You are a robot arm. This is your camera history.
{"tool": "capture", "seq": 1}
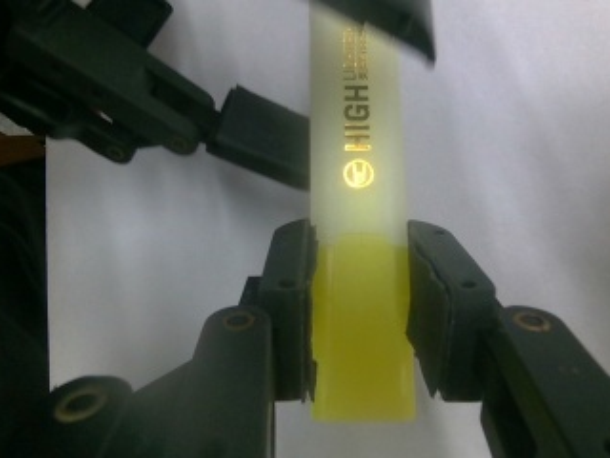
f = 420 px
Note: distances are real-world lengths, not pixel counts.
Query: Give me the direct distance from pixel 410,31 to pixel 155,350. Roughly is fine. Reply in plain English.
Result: From pixel 410,31 to pixel 155,350 it is 133 millimetres.
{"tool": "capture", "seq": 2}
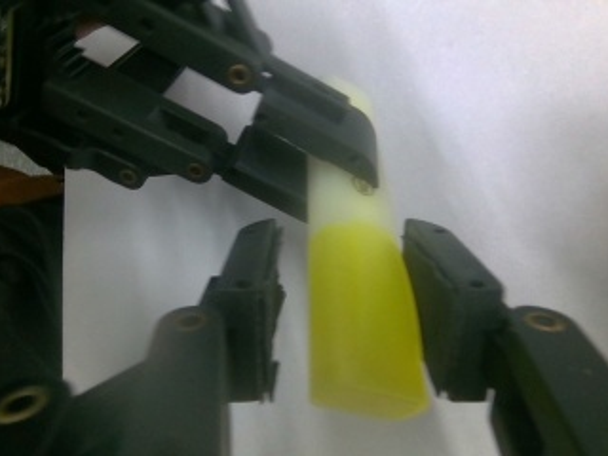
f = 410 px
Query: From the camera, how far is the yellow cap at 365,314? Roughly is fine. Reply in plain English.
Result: The distance between the lens and the yellow cap at 365,314 is 79 millimetres.
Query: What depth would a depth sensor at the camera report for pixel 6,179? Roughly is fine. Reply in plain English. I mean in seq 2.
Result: From the lens, pixel 6,179 is about 391 millimetres away.
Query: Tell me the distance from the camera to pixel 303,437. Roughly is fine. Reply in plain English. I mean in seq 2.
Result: Pixel 303,437 has a depth from the camera of 136 millimetres.
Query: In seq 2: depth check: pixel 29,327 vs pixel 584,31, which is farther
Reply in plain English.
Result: Comparing pixel 584,31 and pixel 29,327, the more distant object is pixel 29,327.
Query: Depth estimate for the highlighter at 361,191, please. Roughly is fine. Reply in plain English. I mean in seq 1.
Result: From the look of it, the highlighter at 361,191 is 84 millimetres from the camera.
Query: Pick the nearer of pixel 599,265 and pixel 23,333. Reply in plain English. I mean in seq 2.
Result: Measured from the camera, the closer of pixel 599,265 and pixel 23,333 is pixel 599,265.
